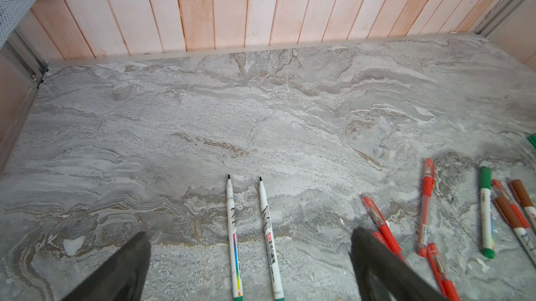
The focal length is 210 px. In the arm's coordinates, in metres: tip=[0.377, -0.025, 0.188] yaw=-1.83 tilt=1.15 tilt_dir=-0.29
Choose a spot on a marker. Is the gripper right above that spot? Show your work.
Marker: at (273, 260)
Going straight down, the gripper lands at: (239, 273)
Error right in the picture: about 0.038 m
Error up in the picture: about 0.012 m
Picture right, in the arm's axes = (cos(yaw), sin(yaw)) = (cos(-1.83), sin(-1.83)) = (-0.256, -0.967)
Picture up, in the arm's axes = (-sin(yaw), cos(yaw)) = (0.967, -0.256)
Move = error right * picture right + error up * picture up = 0.038 * (-0.256, -0.967) + 0.012 * (0.967, -0.256) = (0.002, -0.040) m
New position = tip + move = (0.377, -0.025) + (0.002, -0.040) = (0.379, -0.065) m
Length of the move = sqrt(0.002^2 + (-0.040)^2) = 0.040 m
Lined up (within 0.02 m)? 0.040 >= 0.02, so no
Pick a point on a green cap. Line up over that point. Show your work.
Green cap: at (485, 171)
Going straight down, the gripper lands at: (239, 273)
Error right in the picture: about 0.381 m
Error up in the picture: about 0.124 m
Picture right, in the arm's axes = (cos(yaw), sin(yaw)) = (cos(-1.83), sin(-1.83)) = (-0.256, -0.967)
Picture up, in the arm's axes = (-sin(yaw), cos(yaw)) = (0.967, -0.256)
Move = error right * picture right + error up * picture up = 0.381 * (-0.256, -0.967) + 0.124 * (0.967, -0.256) = (0.022, -0.400) m
New position = tip + move = (0.377, -0.025) + (0.022, -0.400) = (0.399, -0.425) m
Length of the move = sqrt(0.022^2 + (-0.400)^2) = 0.401 m
Lined up to begin with (within 0.02 m)? 0.401 >= 0.02, so no
